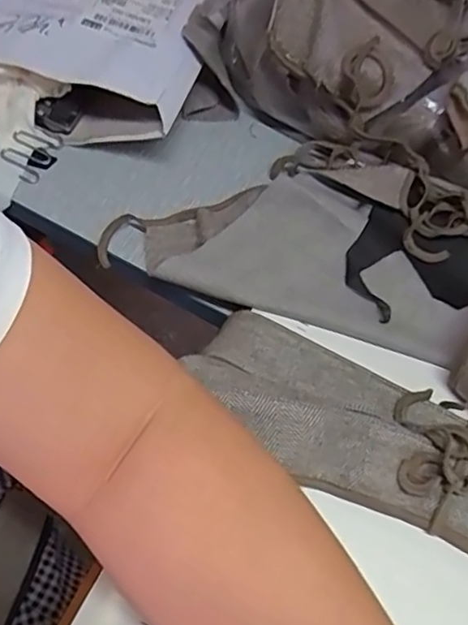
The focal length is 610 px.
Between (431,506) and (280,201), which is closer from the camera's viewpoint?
(431,506)

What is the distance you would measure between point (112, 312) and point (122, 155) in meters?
0.284

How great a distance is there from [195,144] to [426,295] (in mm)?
238

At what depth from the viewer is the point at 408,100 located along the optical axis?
49.1 centimetres

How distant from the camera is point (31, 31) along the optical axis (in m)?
0.508

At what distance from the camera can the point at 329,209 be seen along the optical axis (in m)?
0.475

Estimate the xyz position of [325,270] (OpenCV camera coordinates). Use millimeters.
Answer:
(68, -31, 456)

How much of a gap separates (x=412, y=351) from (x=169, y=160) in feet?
0.841

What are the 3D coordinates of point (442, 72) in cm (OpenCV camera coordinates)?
(16.2, -18.7, 48.8)

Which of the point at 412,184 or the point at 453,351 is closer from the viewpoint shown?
the point at 453,351

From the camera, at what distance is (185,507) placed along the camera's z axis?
24.1 cm

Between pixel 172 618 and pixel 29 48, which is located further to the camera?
pixel 29 48

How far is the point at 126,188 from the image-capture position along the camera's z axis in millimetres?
496

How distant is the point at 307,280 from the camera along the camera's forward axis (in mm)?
448

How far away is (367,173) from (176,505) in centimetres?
34.1

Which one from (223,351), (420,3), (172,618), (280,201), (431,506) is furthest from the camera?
(420,3)

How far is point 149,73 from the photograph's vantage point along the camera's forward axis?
19.97 inches

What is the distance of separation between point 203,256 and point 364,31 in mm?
214

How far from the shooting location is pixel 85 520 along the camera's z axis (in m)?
0.267

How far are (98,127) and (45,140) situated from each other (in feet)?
0.149

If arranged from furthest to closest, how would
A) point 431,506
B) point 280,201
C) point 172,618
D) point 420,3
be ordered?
point 420,3, point 280,201, point 431,506, point 172,618

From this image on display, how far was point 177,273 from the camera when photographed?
1.486 feet

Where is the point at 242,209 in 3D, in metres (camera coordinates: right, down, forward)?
(0.006, -0.082, 0.494)
